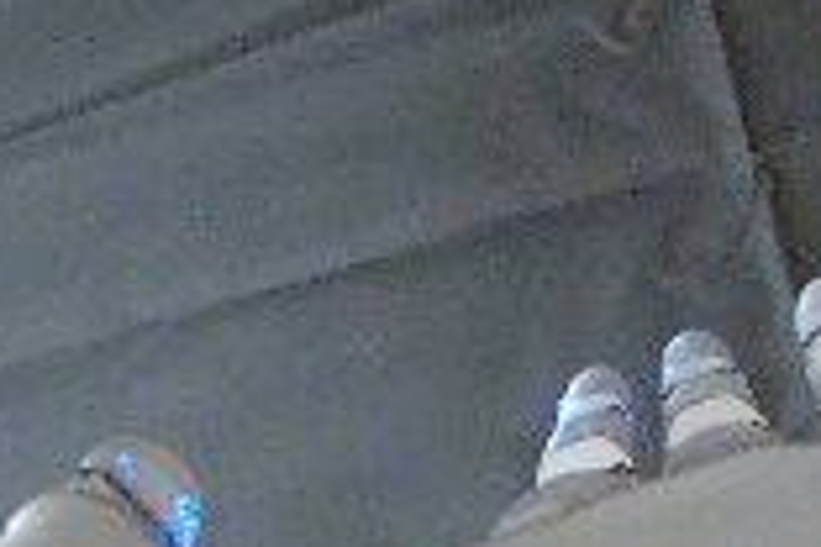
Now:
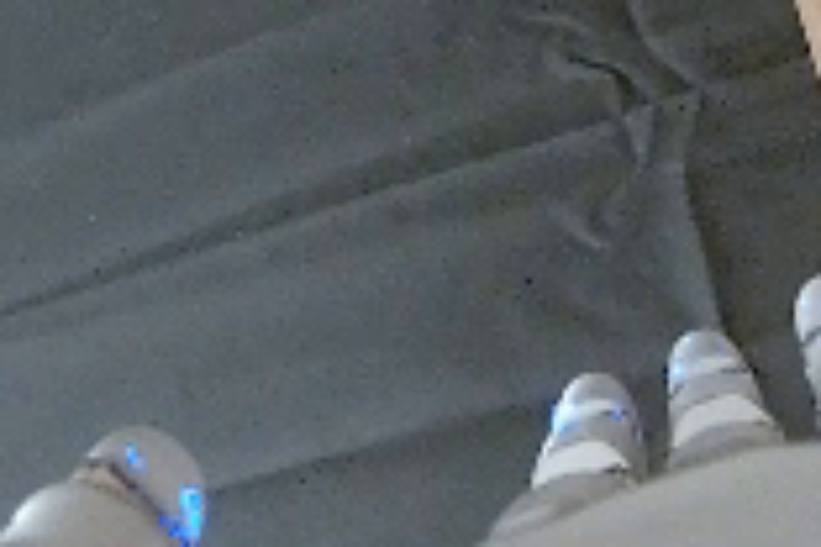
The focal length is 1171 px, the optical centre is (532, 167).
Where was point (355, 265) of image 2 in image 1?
[377, 74]
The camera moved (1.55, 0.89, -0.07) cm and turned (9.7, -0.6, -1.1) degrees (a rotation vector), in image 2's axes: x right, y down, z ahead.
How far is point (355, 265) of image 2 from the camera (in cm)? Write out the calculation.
In image 1: (377, 74)
Lens distortion: small
Without the rotation = (377, 74) rotated by (-9.7, 0.6, 1.1) degrees = (389, 270)
Disparity in x = 389 - 355 = 34 px
Pixels from centre = 389 - 532 = -143 px
Depth = (focal length × move right - pixels from centre × move ahead) / disparity = (1171 × 1.55 - (-143) × (-0.07)) / 34 = (1815.05 - 10.01) / 34 = 1805.04 / 34 = 53.1 cm
